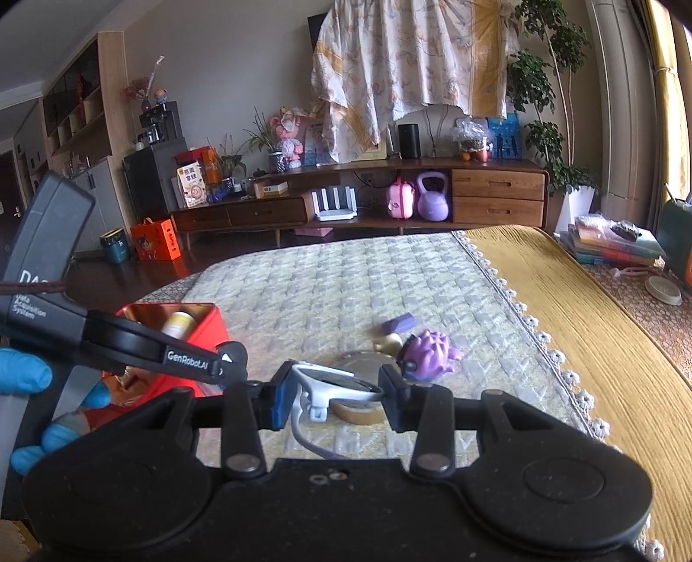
How much more depth does the spot at pixel (321, 226) have than the spot at pixel (505, 192)? Answer in metres. Just the number.

0.47

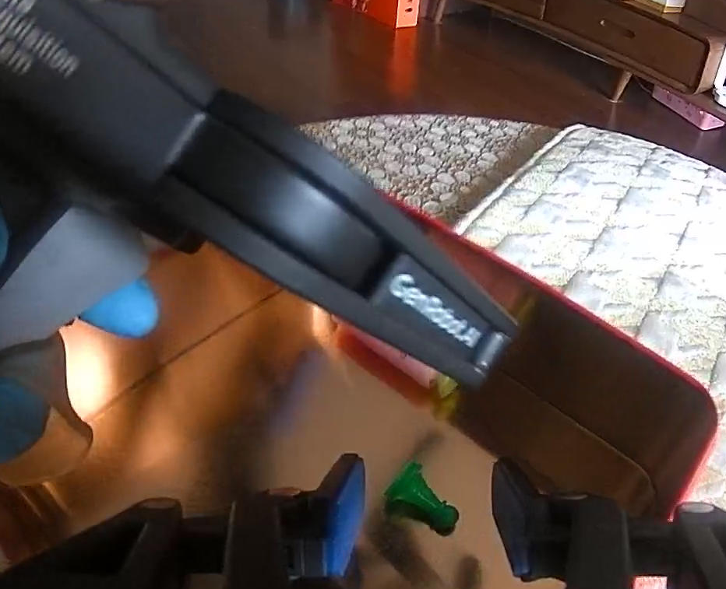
How much more depth does the spot at pixel (442, 64) have than the spot at pixel (655, 127)? Answer in metres. Just the number.

0.25

